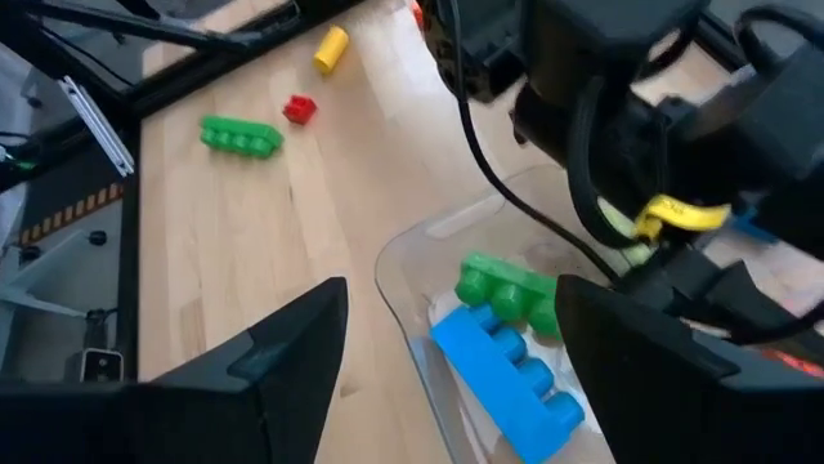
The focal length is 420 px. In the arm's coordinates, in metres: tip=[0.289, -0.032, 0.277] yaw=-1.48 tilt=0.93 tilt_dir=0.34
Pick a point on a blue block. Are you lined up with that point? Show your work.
Blue block: at (507, 379)
Going straight down, the gripper lands at: (530, 414)
Error right in the picture ≈ -0.014 m
Error up in the picture ≈ 0.025 m
Picture right, in the arm's axes = (cos(yaw), sin(yaw)) = (cos(-1.48), sin(-1.48)) = (0.091, -0.996)
Picture up, in the arm's axes = (-sin(yaw), cos(yaw)) = (0.996, 0.091)
Move = error right * picture right + error up * picture up = -0.014 * (0.091, -0.996) + 0.025 * (0.996, 0.091) = (0.024, 0.016) m
Goal = tip + move = (0.289, -0.032) + (0.024, 0.016) = (0.313, -0.016) m
Distance to move = sqrt(0.024^2 + 0.016^2) = 0.029 m
Lined up (within 0.02 m)? 0.029 >= 0.02, so no
